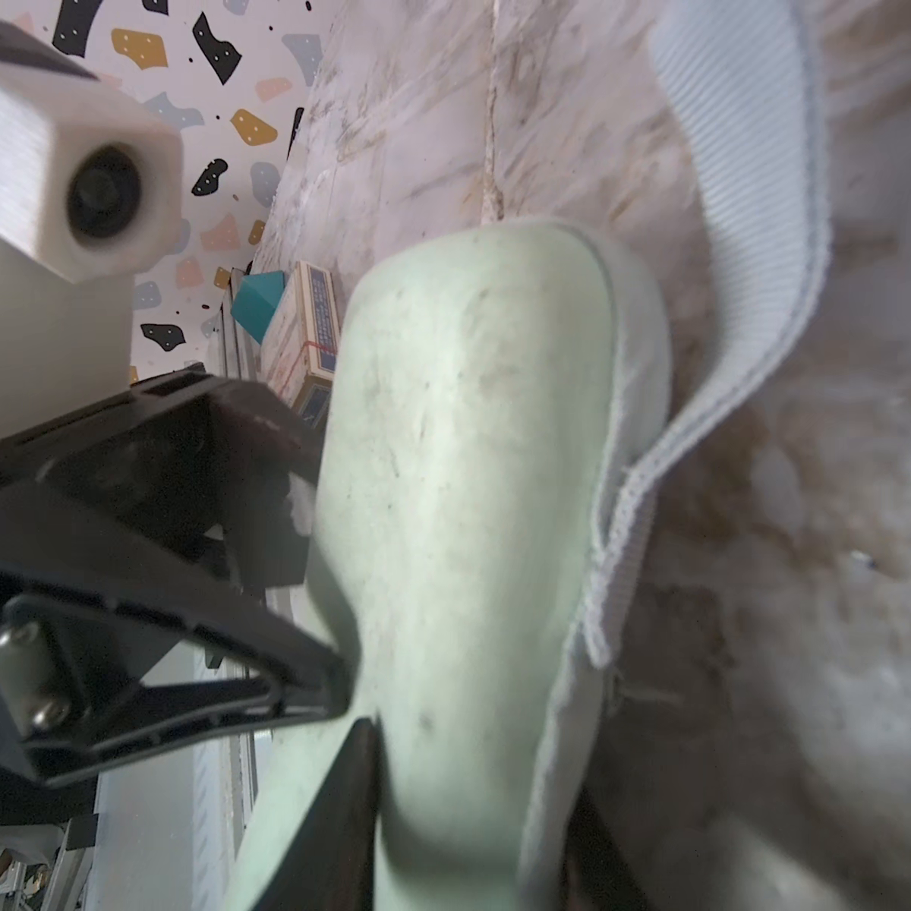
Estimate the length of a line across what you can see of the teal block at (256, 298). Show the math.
Physical size ≈ 4.0 cm
Edge pixels: (244, 329), (268, 272)
Size in the image = sqrt((268 - 244)^2 + (329 - 272)^2) = 62 px
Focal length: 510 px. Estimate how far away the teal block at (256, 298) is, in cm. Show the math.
Depth = focal length * physical size / size in the image = 510 * 4.0 / 62 = 32.9 cm
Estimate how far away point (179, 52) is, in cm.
45.1
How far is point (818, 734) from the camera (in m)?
0.07
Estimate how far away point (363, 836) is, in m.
0.07
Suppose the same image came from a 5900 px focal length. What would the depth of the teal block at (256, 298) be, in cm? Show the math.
Depth = focal length * physical size / size in the image = 5900 * 4.0 / 62 = 380.6 cm
